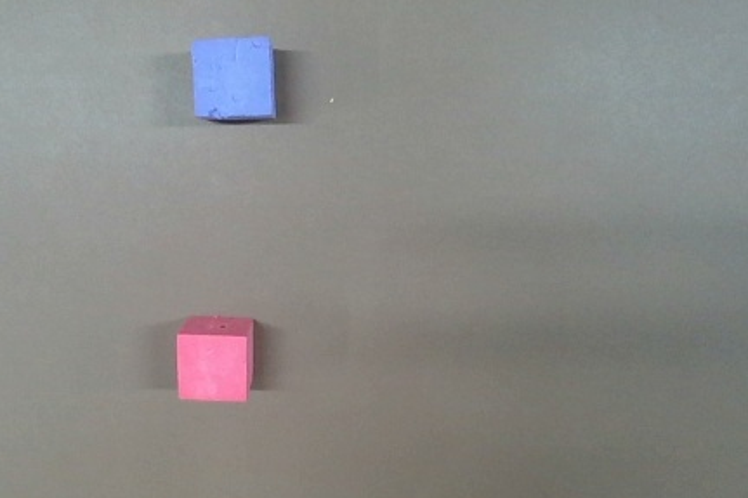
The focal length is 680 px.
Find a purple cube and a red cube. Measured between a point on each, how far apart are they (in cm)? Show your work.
Purple cube: at (236, 78), depth ≈ 52.1 cm
Red cube: at (214, 360), depth ≈ 57.1 cm
Difference across the image ≈ 22.4 cm
Depth difference = 57.1 - 52.1 = 5.0 cm
Straight-line distance = sqrt(difference across the image^2 + depth difference^2) = sqrt(22.4^2 + 5.0^2) = 23.0 cm
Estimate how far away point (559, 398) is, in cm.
62.7
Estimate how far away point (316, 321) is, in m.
0.62
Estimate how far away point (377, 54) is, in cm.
56.8
